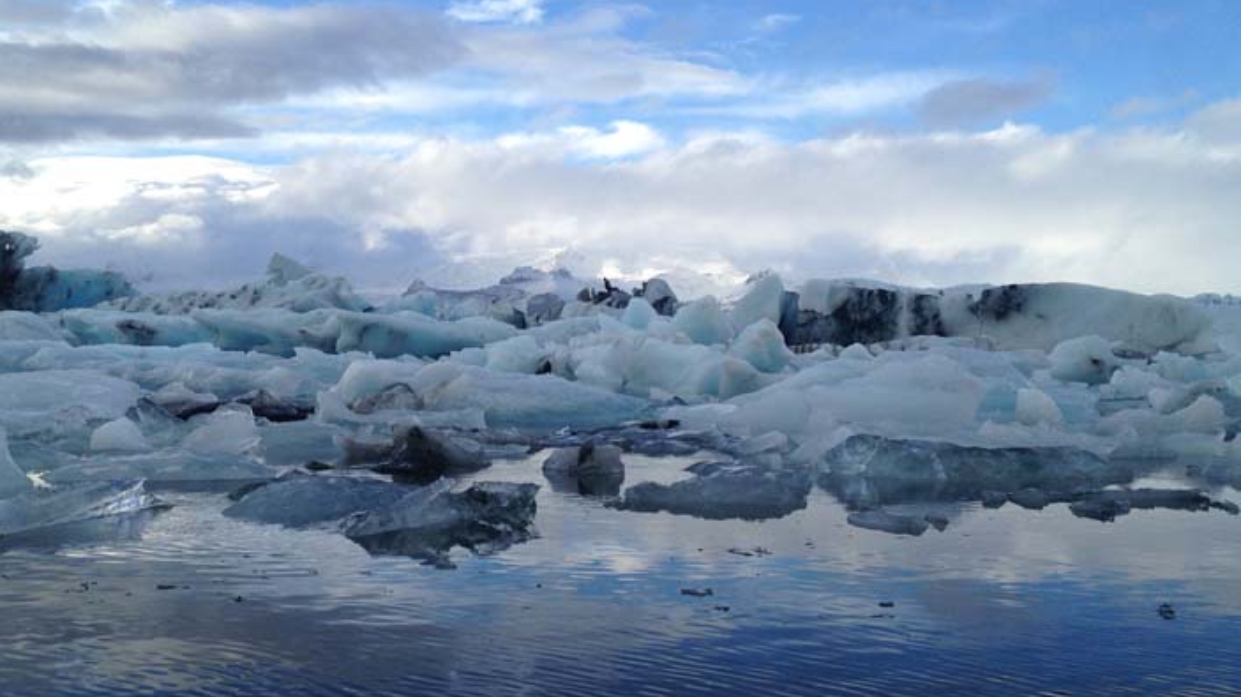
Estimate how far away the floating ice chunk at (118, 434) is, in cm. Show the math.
Opposite edges: (89, 441), (148, 441)
Actual size ~ 36.9 cm
Size in pixels = 148 - 89 = 59 px
Focal length ~ 1170 px
Depth = focal length * actual size / size in pixels = 1170 * 36.9 / 59 = 731.7 cm
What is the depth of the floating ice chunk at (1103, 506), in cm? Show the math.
Opposite edges: (1068, 508), (1130, 505)
Actual size ~ 28.9 cm
Size in pixels = sqrt((1130 - 1068)**2 + (508 - 505)**2) = 62 px
Depth = focal length * actual size / size in pixels = 1170 * 28.9 / 62 = 545.4 cm
